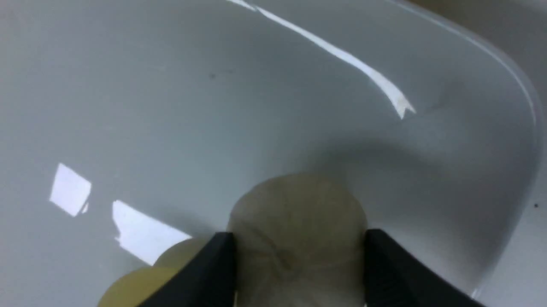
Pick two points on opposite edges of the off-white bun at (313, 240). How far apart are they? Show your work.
Physical size ≈ 3.7 cm
Opposite edges: (236, 240), (363, 240)
Size in the image = 363 - 236 = 127 px
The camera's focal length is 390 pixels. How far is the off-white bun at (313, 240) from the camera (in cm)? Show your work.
Distance from the camera = focal length × physical size / size in the image = 390 × 3.7 / 127 = 11.4 cm
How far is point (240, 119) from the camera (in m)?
0.154
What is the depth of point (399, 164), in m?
0.137
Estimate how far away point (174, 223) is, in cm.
16.9
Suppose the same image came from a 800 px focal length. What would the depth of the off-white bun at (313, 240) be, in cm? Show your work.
Distance from the camera = focal length × physical size / size in the image = 800 × 3.7 / 127 = 23.3 cm
